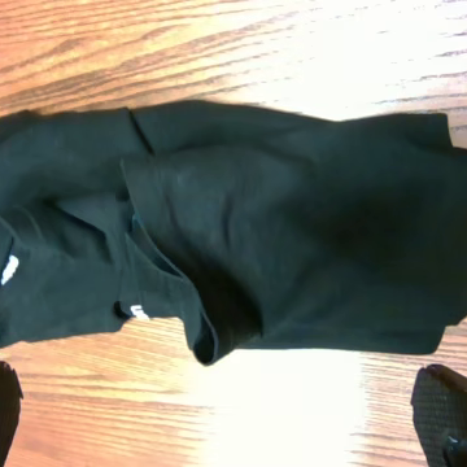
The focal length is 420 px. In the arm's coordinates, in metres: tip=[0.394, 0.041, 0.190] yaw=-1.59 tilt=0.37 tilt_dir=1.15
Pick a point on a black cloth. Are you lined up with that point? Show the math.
Black cloth: at (266, 225)
Going straight down, the gripper lands at: (314, 212)
Offset right in the picture ≈ -0.027 m
Offset up in the picture ≈ -0.008 m
Picture right, in the arm's axes = (cos(yaw), sin(yaw)) = (cos(-1.59), sin(-1.59)) = (-0.019, -1.000)
Picture up, in the arm's axes = (-sin(yaw), cos(yaw)) = (1.000, -0.019)
Move = offset right * picture right + offset up * picture up = -0.027 * (-0.019, -1.000) + (-0.008) * (1.000, -0.019) = (-0.007, 0.027) m
New position = tip + move = (0.394, 0.041) + (-0.007, 0.027) = (0.387, 0.068) m
Distance to move = sqrt((-0.007)^2 + 0.027^2) = 0.028 m
Lined up (within 0.02 m)? 0.028 >= 0.02, so no
